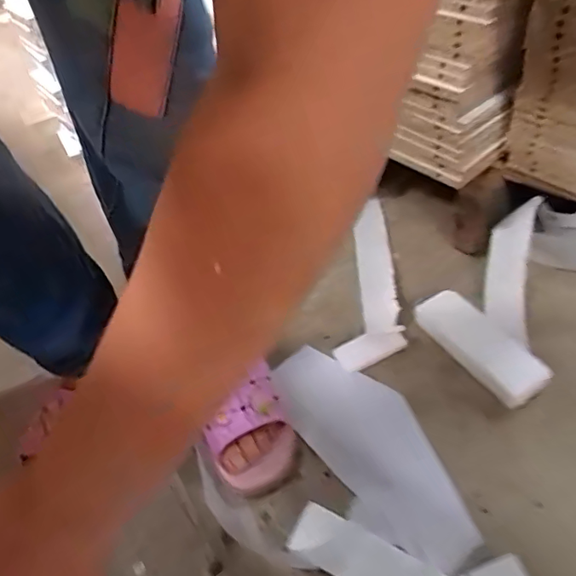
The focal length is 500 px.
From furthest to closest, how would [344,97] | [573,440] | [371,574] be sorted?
[573,440] > [371,574] > [344,97]

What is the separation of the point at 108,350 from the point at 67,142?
99.8 cm

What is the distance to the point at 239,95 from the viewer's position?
15.0cm

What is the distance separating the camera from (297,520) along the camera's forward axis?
20.55 inches

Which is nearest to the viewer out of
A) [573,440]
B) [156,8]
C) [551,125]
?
[156,8]

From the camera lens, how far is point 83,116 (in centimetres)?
38.4

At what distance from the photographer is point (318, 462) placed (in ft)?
1.848

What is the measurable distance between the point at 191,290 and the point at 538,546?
1.615 feet

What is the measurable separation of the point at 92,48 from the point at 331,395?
45.2cm

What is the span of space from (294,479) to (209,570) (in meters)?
0.124

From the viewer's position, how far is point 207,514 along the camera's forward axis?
536 mm

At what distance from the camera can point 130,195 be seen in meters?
0.429

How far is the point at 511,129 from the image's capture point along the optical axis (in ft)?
2.110

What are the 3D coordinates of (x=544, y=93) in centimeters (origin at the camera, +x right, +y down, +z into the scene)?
(29.7, -22.6, 57.8)

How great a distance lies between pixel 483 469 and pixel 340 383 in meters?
0.188

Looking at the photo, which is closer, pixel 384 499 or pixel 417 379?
pixel 384 499

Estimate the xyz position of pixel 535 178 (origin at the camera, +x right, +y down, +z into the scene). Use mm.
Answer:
(331, -146, 667)

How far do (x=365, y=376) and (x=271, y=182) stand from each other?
20.14 inches

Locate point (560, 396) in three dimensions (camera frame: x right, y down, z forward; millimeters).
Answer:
(321, 128, 588)

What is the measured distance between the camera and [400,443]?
1.848 ft

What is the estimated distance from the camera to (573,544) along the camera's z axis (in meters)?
0.489

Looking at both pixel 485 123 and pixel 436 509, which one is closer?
pixel 436 509

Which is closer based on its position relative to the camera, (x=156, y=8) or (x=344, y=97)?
(x=344, y=97)
